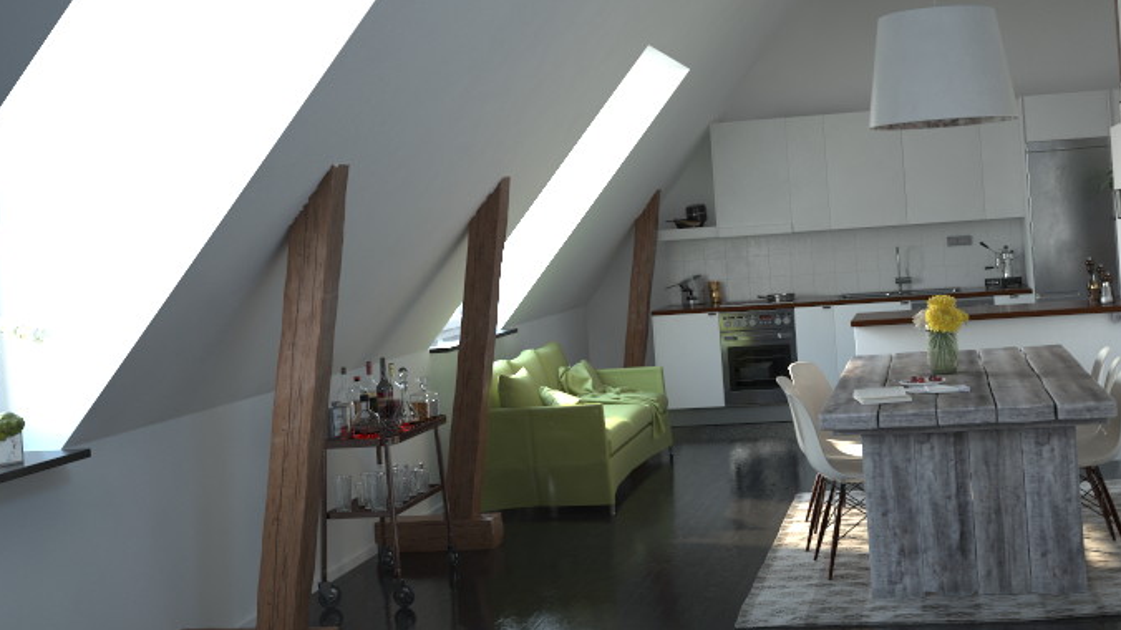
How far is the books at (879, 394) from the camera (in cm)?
607.9
